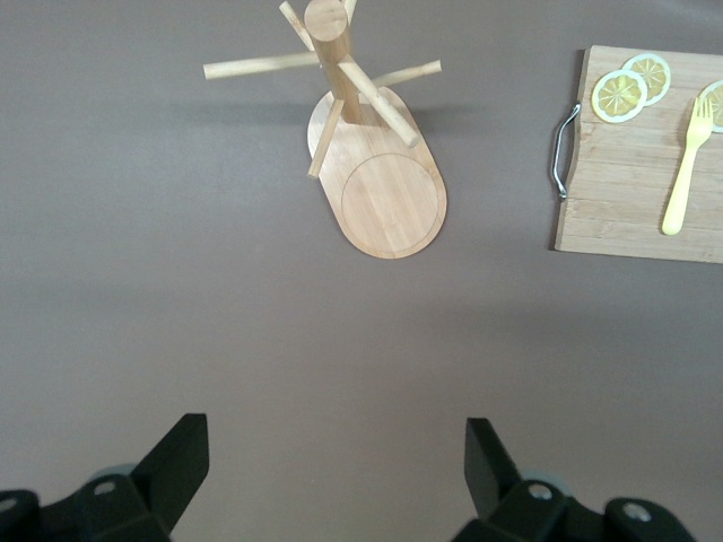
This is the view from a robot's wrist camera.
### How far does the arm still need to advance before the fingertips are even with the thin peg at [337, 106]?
Looking down the gripper's axis, the fingertips are behind the thin peg at [337, 106] by 9.8 in.

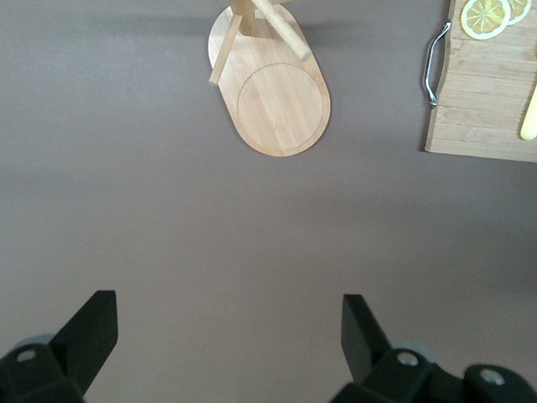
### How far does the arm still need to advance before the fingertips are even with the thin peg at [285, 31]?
Looking down the gripper's axis, the fingertips are behind the thin peg at [285, 31] by 4.5 in.

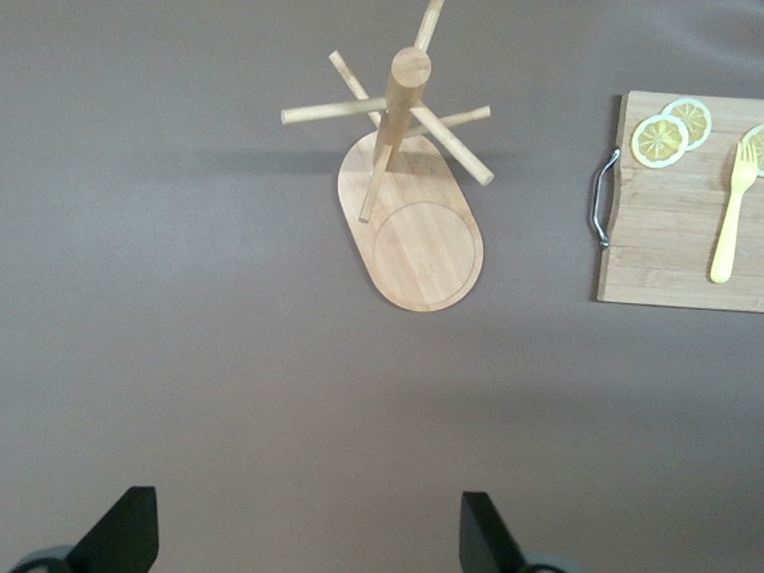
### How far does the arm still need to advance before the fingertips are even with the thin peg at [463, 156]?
Looking down the gripper's axis, the fingertips are behind the thin peg at [463, 156] by 7.4 in.

